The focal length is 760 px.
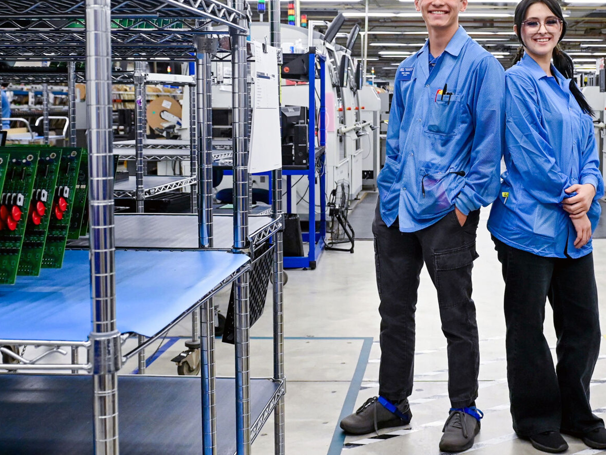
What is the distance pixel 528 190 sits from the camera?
2.82 m

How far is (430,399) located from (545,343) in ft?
2.76

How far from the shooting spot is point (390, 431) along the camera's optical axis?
10.8ft

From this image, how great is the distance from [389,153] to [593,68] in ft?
92.2

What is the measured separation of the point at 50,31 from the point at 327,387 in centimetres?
233

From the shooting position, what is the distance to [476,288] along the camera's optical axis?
5936mm

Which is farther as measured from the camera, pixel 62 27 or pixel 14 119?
pixel 14 119

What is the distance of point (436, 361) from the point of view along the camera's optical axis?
4.21 m

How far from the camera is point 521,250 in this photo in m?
2.85

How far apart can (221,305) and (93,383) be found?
435 centimetres

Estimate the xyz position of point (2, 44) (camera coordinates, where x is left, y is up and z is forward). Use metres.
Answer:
(0.92, 0.56, 2.33)

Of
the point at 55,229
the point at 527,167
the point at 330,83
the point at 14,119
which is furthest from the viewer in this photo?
the point at 14,119

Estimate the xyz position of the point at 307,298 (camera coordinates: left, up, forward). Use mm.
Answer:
(-34, -522, 5656)

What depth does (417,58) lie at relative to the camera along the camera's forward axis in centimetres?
303

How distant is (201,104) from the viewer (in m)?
2.18

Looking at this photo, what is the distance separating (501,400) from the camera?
11.9 feet

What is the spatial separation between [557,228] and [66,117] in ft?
37.6

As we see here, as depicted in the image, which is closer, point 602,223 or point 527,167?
point 527,167

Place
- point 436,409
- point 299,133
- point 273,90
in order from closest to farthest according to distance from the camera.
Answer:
1. point 273,90
2. point 436,409
3. point 299,133

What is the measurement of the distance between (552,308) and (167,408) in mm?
1685

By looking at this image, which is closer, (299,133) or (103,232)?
(103,232)

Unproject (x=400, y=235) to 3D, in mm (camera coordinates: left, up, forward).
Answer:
(-389, -30, 3026)

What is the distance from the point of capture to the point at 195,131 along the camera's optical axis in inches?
170
